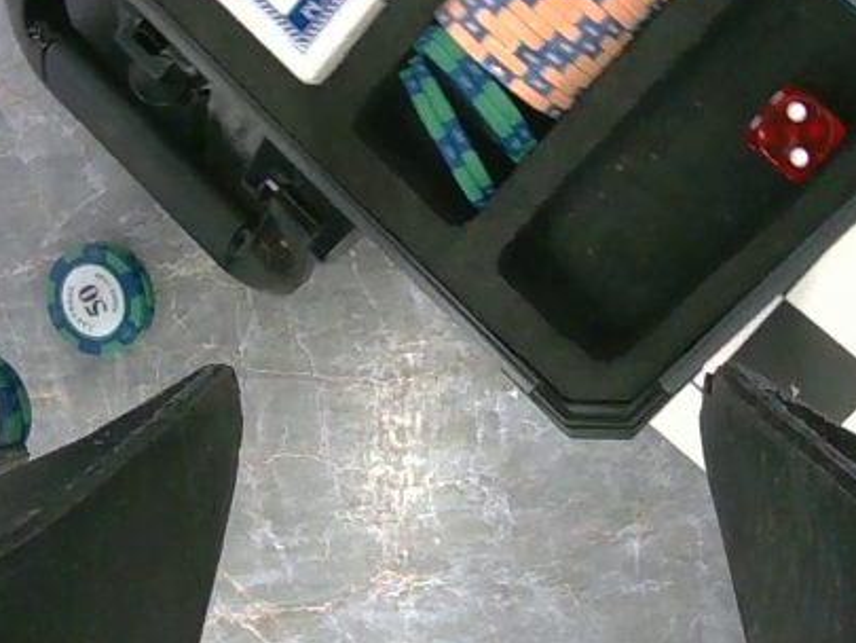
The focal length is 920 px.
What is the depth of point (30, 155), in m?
0.329
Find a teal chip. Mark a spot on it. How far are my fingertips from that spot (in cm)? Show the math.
Where the fingertips would meet: pixel (469, 381), depth ~ 15.0 cm
Teal chip: pixel (100, 286), depth ~ 32.2 cm
Ahead = object depth - fingertip depth = 32.2 - 15.0 = 17.2 cm
Right of the fingertips ~ -13.2 cm
Down from the fingertips ~ -1.4 cm
Distance = sqrt(ahead**2 + right**2 + down**2) = sqrt(17.2**2 + (-13.2)**2 + (-1.4)**2) = 21.7 cm
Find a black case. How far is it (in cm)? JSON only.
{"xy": [643, 233], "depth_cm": 24.5}
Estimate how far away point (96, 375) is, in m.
0.336
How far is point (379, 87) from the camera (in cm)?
23.6
